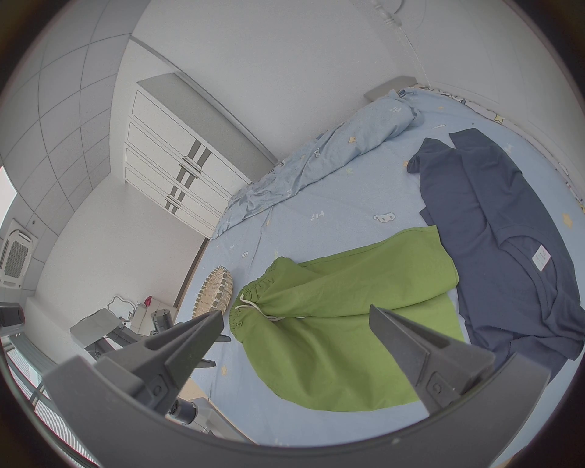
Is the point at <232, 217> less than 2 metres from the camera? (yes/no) Yes
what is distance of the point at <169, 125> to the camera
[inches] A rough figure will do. The point at <169, 125> sits about 39 inches away.
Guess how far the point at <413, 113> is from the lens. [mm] That's 402 millimetres.
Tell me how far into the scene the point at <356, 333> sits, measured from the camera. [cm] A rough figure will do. 24 centimetres from the camera.
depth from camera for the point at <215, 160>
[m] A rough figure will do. That's 1.27 metres.
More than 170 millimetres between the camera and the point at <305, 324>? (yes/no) Yes
